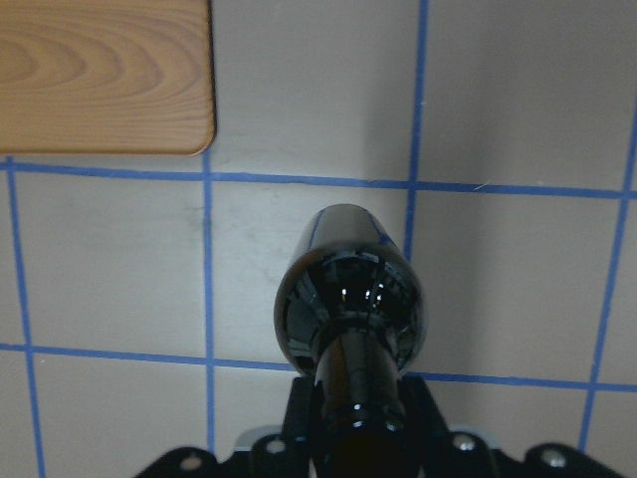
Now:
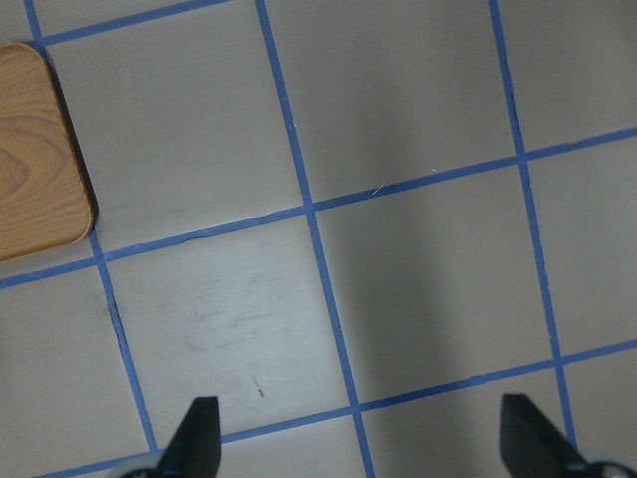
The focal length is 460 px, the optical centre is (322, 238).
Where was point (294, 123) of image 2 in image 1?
[423, 101]
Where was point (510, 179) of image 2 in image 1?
[607, 211]
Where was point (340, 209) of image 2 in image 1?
[440, 194]
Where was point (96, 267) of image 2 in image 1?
[201, 183]
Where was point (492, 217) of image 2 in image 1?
[578, 241]
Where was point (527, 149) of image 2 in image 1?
[633, 188]
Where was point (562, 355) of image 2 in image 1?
[599, 381]
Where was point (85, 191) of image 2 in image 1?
[212, 111]
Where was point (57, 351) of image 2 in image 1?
[146, 248]
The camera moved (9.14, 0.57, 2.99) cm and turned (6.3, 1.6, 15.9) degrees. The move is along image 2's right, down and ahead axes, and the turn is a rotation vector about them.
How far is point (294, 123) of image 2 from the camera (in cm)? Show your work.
Match in image 1: (423, 101)
Lens distortion: small
With the camera's turn undone = (423, 101) rotated by (-6.3, -1.6, -15.9) degrees = (374, 135)
Parallax in x = 374 − 294 = 80 px
Pixels from centre = 374 − 322 = 52 px
Depth = (focal length × move right − pixels from centre × move ahead) ÷ parallax = (460 × 9.14 − 52 × 2.99) ÷ 80 = (4204.4 − 155.48) ÷ 80 = 4048.92 ÷ 80 = 50.6 cm
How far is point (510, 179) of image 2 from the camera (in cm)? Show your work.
Match in image 1: (607, 211)
Lens distortion: small
With the camera's turn undone = (607, 211) rotated by (-6.3, -1.6, -15.9) degrees = (576, 188)
Parallax in x = 576 − 510 = 66 px
Pixels from centre = 576 − 322 = 254 px
Depth = (focal length × move right − pixels from centre × move ahead) ÷ parallax = (460 × 9.14 − 254 × 2.99) ÷ 66 = (4204.4 − 759.46) ÷ 66 = 3444.94 ÷ 66 = 52.2 cm
